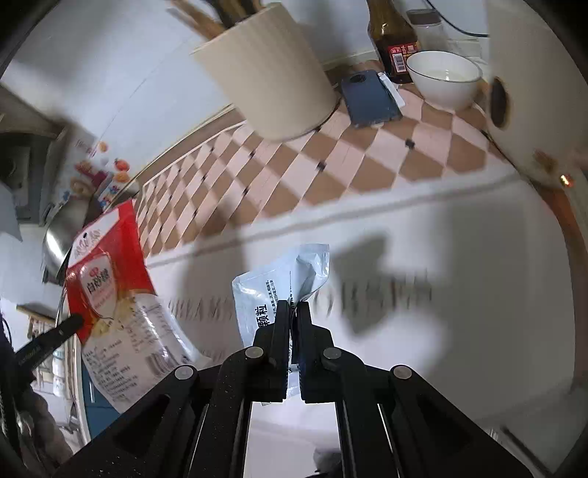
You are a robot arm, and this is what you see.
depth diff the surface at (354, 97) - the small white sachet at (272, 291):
0.158 meters.
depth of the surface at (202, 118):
0.430 meters.
